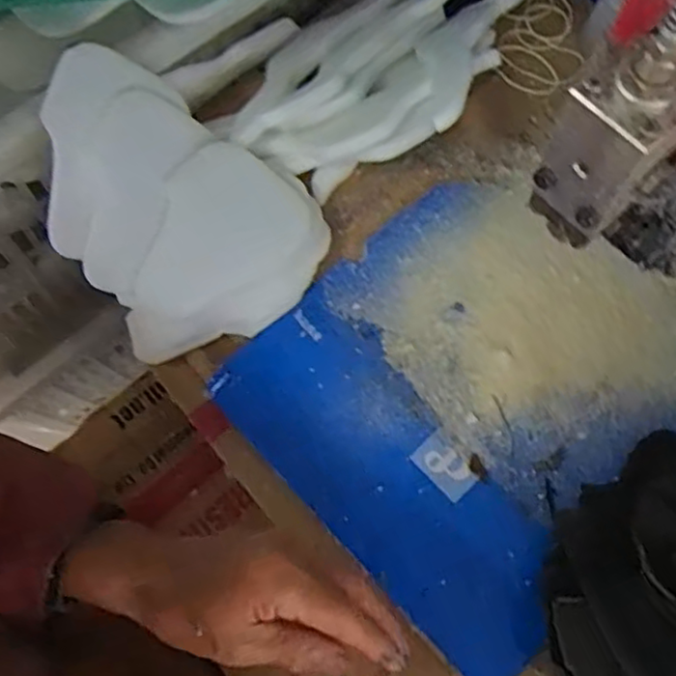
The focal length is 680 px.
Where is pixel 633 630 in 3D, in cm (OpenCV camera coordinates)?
(19.0, 18.8, 43.5)

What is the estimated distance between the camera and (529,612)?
0.464 m

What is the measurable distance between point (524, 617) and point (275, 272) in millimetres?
308

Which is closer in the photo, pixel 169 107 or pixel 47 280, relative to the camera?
pixel 169 107

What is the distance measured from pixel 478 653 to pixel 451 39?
47.8cm

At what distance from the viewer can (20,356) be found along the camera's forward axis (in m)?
0.803

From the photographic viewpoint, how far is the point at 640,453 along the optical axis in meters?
0.472

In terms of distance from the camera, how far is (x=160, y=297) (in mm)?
505

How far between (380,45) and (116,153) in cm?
24.4

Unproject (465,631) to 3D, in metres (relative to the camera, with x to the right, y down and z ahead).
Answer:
(0.088, 0.202, 0.467)

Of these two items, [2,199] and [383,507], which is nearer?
[383,507]

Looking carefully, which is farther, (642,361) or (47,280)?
(47,280)

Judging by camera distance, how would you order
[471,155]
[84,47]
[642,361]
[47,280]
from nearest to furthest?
1. [84,47]
2. [642,361]
3. [471,155]
4. [47,280]

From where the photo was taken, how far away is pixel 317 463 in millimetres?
504

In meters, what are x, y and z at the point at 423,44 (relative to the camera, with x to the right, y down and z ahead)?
(0.074, -0.253, 0.585)

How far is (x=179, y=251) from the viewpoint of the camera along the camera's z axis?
50.9cm

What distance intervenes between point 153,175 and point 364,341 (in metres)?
0.201

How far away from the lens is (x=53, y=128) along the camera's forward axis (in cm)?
45.4

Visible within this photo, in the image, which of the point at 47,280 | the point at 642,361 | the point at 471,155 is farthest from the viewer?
the point at 47,280

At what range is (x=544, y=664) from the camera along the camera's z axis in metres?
0.454

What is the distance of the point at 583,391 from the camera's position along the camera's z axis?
1.679 feet

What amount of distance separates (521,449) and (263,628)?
0.785ft

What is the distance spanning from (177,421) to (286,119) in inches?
11.15
